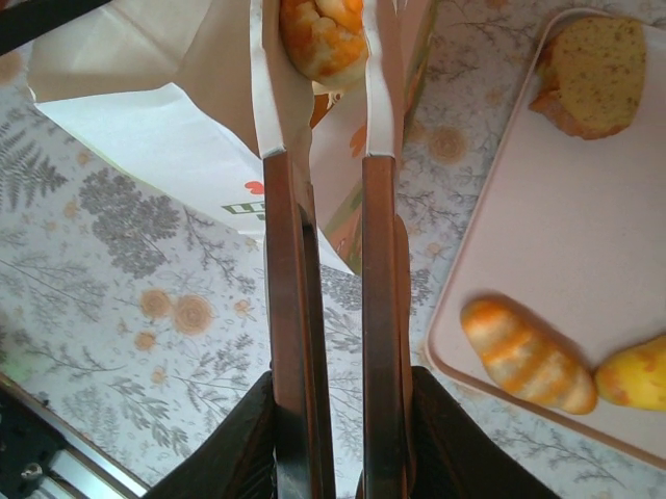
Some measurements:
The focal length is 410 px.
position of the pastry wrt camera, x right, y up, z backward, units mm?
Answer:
-3, 59, -107
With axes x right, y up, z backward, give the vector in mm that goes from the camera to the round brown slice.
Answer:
240, 166, -368
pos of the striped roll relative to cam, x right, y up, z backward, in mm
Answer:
159, -84, -334
